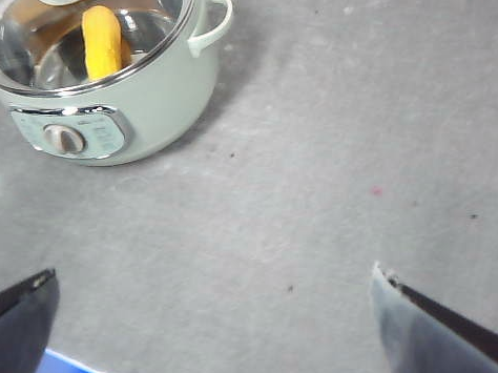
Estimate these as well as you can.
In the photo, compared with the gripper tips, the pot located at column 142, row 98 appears higher.
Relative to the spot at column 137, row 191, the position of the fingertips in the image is lower.
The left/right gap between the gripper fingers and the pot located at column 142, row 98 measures 8 cm left.
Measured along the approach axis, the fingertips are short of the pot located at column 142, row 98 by 35 cm.
